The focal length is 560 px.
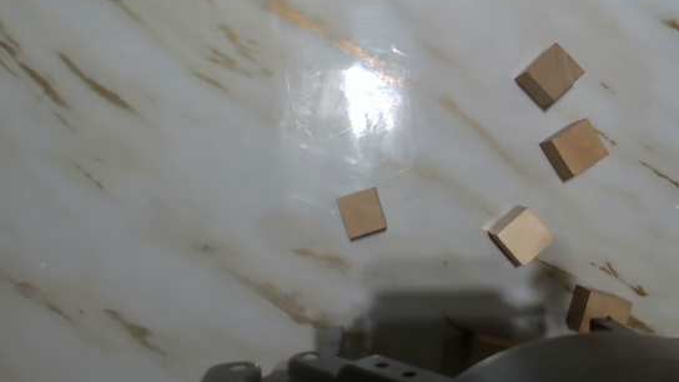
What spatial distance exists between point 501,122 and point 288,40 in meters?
0.170

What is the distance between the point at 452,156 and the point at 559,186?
0.084 m

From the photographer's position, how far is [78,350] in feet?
1.425

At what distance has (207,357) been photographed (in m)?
0.430

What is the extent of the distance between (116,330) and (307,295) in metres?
0.145

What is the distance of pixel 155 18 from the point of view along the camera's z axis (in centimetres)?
42.9

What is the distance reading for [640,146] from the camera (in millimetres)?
413

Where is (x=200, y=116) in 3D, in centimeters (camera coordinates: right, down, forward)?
(-10.4, -5.5, 42.9)

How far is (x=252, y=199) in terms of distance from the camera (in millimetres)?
428

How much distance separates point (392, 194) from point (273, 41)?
0.472ft

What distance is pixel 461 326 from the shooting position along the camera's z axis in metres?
0.422

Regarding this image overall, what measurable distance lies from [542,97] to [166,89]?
27.5 centimetres

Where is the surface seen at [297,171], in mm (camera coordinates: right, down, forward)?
(-31, -15, 426)

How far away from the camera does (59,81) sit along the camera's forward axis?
43.3 centimetres

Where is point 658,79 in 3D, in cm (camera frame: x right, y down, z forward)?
(23.8, -8.3, 41.2)

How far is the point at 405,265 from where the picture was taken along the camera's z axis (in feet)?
1.388

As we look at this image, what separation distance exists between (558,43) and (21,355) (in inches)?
18.29

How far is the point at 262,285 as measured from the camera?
428 mm
